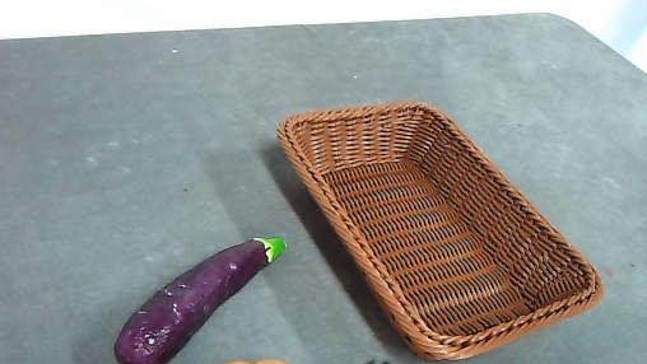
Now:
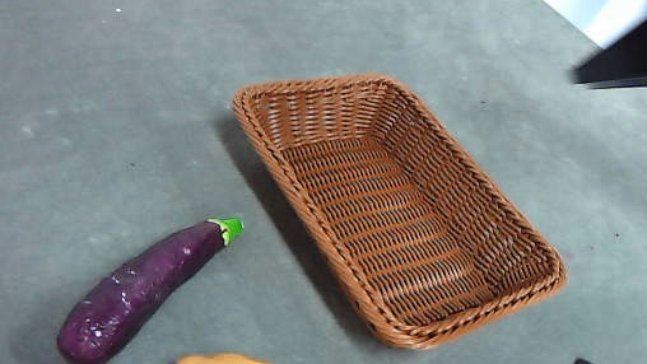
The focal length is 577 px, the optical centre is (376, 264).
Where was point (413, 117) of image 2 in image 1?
[448, 140]
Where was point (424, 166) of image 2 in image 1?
[460, 186]
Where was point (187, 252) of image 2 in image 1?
[234, 268]
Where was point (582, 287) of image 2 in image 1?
[623, 303]
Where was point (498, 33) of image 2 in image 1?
[536, 60]
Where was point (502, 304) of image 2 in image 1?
[536, 316]
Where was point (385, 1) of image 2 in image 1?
[423, 34]
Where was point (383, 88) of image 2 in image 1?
[420, 113]
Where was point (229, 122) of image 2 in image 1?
[275, 150]
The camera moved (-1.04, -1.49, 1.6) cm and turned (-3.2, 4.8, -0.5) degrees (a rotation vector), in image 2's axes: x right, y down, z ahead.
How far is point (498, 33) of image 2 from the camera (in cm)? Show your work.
Match in image 1: (536, 60)
Lens distortion: small
With the camera's turn undone = (536, 60) rotated by (3.2, -4.8, 0.5) degrees = (490, 29)
Shift in x = 490 - 498 = -8 px, too small to triangulate
Depth ≈ 89.9 cm
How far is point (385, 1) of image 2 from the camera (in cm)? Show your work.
Match in image 1: (423, 34)
Lens distortion: small
With the camera's turn undone = (423, 34) rotated by (3.2, -4.8, 0.5) degrees = (377, -3)
Shift in x = 377 - 385 = -8 px, too small to triangulate
Depth ≈ 84.8 cm
